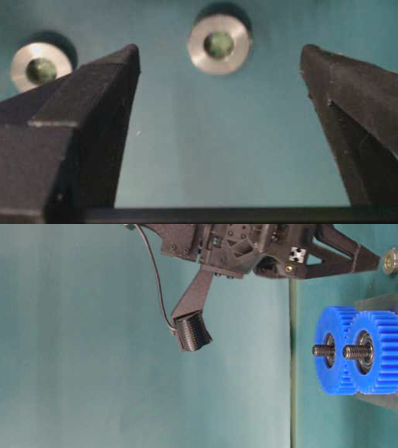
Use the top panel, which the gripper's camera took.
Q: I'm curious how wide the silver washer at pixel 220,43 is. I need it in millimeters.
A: ~25mm
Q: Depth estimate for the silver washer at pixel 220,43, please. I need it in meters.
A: ~0.205m
